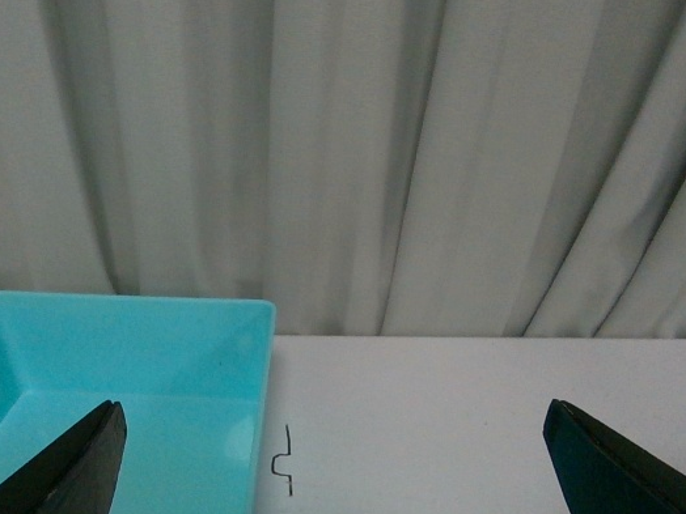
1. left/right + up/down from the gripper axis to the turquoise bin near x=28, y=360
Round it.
0.23 m to the left, 0.21 m down.
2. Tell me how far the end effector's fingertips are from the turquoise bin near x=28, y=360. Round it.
0.43 m.
